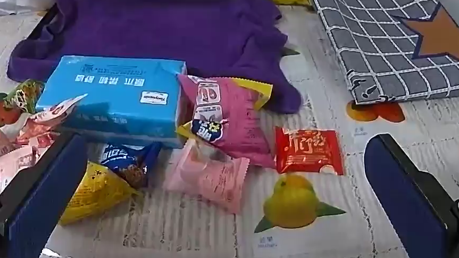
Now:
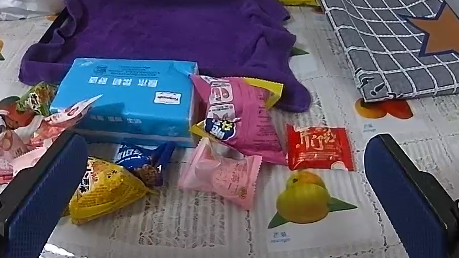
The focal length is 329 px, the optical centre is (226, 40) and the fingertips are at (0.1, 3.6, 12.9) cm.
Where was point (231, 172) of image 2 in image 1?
[218, 175]
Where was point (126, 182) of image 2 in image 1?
[110, 183]
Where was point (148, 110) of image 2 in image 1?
[134, 110]
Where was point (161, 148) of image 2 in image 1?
[147, 148]
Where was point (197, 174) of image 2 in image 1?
[182, 176]
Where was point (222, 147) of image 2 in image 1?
[209, 149]
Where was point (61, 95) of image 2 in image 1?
[48, 93]
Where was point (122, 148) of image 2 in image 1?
[108, 148]
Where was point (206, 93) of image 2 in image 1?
[193, 93]
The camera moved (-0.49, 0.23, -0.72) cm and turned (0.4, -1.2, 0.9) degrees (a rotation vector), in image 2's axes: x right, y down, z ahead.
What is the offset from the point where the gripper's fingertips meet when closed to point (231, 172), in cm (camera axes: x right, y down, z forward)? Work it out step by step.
In image 1: (218, 175)
Lens distortion: small
Corrected for the turn = (218, 175) rotated by (-0.4, 1.2, -0.9) degrees = (227, 178)
Disparity in y = 178 − 172 = 6 px, too small to triangulate
Depth ≈ 28.5 cm
Right of the camera ≈ 0.5 cm
Down from the camera ≈ 12.1 cm
From the fingertips = (right, down, depth) − fingertips = (0.5, 12.1, 28.5) − (0.1, 3.6, 12.9) = (0.4, 8.5, 15.6) cm
If I closed now, would that point be between the fingertips? no
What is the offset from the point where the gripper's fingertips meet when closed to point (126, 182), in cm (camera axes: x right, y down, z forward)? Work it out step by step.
In image 1: (110, 183)
Lens distortion: too large to triangulate
Depth ≈ 24.7 cm
Right of the camera ≈ -8.4 cm
Down from the camera ≈ 11.8 cm
From the fingertips = (right, down, depth) − fingertips = (-8.4, 11.8, 24.7) − (0.1, 3.6, 12.9) = (-8.5, 8.2, 11.8) cm
If I closed now, would that point be between the fingertips? no
